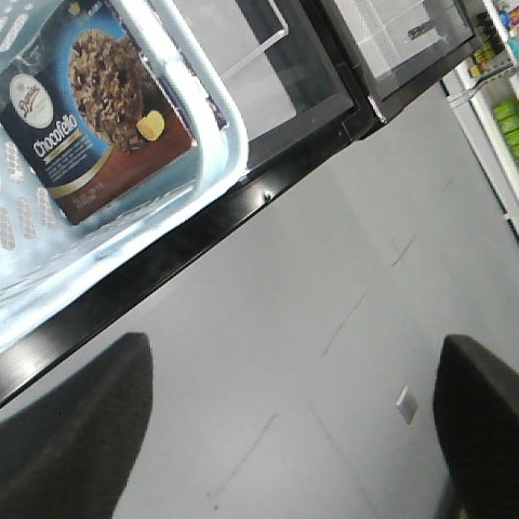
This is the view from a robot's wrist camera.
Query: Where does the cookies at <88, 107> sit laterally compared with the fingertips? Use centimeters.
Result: That's 14.1 cm left.
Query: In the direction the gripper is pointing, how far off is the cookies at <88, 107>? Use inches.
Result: Something like 10.8 in.
